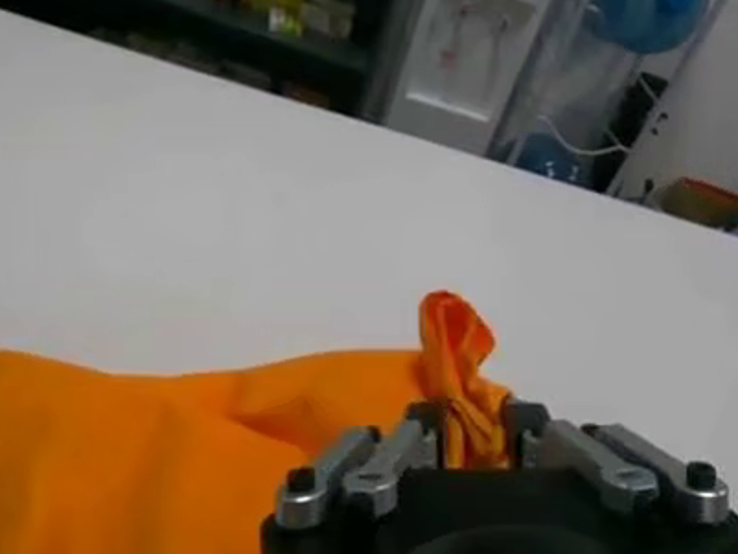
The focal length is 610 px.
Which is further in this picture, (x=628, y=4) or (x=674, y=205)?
(x=674, y=205)

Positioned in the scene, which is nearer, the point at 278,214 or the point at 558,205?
the point at 278,214

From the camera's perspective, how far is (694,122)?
6.411ft

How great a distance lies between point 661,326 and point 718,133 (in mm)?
1845

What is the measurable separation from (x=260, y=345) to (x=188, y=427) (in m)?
0.088

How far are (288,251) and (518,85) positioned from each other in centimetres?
158.7

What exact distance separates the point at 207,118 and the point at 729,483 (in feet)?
1.661

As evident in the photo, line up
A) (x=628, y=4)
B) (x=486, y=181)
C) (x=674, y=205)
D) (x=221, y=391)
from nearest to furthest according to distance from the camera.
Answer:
(x=221, y=391) < (x=486, y=181) < (x=628, y=4) < (x=674, y=205)

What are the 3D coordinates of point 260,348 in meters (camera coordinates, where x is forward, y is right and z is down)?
(0.371, -0.063, 0.042)

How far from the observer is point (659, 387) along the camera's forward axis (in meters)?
0.442

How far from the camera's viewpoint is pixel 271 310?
1.306 feet

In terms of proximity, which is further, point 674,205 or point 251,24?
point 674,205

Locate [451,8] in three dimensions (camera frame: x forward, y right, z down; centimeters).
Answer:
(146.0, 20.5, -66.0)

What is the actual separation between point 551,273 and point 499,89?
1.200 m

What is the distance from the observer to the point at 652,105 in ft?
5.578

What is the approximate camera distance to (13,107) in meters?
0.486

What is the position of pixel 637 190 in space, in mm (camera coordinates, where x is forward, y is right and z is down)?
(2097, 983, -317)

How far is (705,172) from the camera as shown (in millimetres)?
2066

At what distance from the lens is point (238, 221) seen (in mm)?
455

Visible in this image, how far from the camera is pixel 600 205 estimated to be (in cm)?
65.1

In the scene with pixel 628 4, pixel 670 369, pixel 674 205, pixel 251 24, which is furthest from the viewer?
pixel 674 205

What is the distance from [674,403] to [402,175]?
0.311 meters

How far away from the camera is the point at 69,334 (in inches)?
13.64
